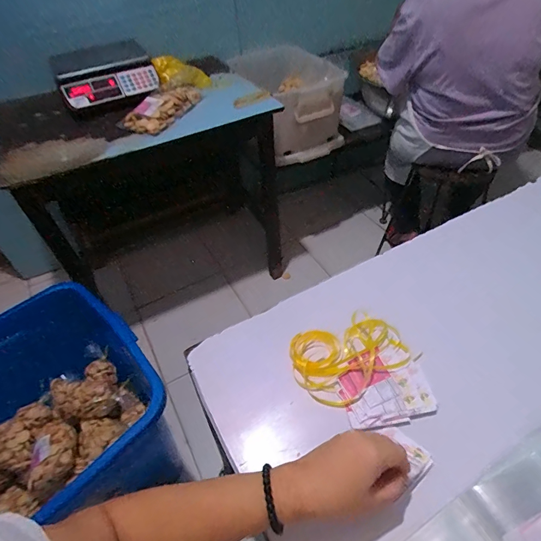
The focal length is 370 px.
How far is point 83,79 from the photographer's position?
45.64 inches

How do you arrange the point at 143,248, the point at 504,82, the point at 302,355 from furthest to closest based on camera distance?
the point at 143,248, the point at 504,82, the point at 302,355

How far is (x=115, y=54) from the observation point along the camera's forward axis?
3.748ft

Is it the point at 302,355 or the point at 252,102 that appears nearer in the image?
the point at 302,355

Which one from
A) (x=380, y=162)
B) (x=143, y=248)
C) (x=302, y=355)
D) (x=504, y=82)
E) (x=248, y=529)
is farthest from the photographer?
(x=380, y=162)

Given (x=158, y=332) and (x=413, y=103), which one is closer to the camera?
(x=413, y=103)

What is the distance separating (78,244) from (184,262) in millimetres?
424

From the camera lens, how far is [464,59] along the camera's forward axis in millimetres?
1018

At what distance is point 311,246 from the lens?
75.30 inches

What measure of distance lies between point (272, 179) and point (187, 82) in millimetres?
468

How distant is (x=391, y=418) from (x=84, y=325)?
3.105ft

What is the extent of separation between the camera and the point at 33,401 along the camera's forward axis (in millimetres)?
1123

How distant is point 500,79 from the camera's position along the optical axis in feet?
3.374

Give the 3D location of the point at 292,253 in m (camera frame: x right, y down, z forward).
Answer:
(0.112, -0.085, 1.899)

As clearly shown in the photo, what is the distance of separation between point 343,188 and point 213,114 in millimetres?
900

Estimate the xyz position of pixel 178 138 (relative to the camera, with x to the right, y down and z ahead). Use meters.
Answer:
(-0.259, -0.371, 1.054)

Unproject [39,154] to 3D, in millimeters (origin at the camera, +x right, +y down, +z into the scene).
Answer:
(-597, -301, 966)

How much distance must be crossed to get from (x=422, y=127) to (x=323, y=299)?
88.0cm

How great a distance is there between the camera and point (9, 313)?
3.318 feet

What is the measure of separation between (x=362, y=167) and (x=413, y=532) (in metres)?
1.610

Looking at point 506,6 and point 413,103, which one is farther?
point 413,103

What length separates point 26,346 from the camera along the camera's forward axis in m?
1.071

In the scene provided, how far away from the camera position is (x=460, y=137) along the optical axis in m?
1.171
